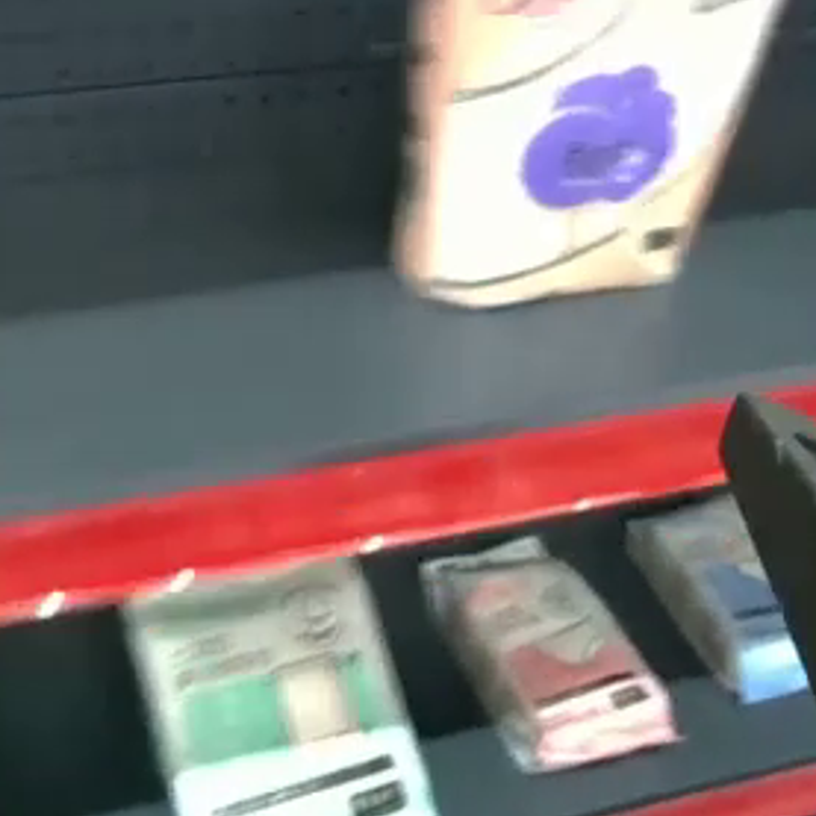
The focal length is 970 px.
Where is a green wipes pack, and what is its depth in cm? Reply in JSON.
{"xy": [260, 652], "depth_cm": 73.9}
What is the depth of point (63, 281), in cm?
54.1
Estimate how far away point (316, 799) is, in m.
0.702
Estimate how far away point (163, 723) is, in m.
0.720
